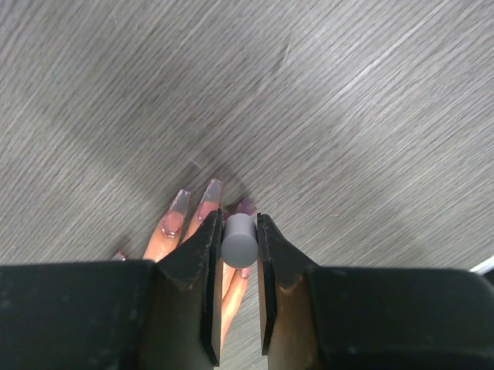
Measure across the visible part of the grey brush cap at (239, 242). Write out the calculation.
Physical size ~ 2.4 cm
Opposite edges: (239, 213), (239, 267)
Apparent size = 267 - 213 = 54 px
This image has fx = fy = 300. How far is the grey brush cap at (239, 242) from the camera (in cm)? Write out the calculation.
Distance = focal length * physical size / apparent size = 300 * 2.4 / 54 = 13.3 cm
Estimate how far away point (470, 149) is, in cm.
16.2
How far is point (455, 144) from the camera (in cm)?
16.0
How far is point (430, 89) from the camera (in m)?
0.15
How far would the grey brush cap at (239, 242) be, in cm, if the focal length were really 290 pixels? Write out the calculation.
Distance = focal length * physical size / apparent size = 290 * 2.4 / 54 = 12.9 cm
